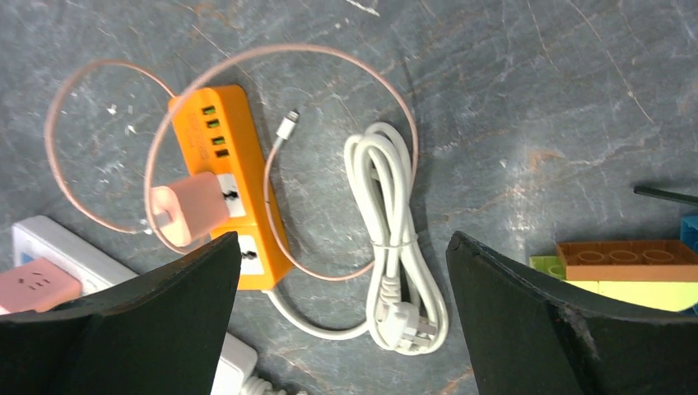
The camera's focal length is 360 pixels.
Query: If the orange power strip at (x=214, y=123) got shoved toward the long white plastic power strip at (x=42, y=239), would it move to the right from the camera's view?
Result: no
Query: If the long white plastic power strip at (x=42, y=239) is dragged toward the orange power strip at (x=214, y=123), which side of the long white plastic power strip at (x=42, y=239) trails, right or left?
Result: left
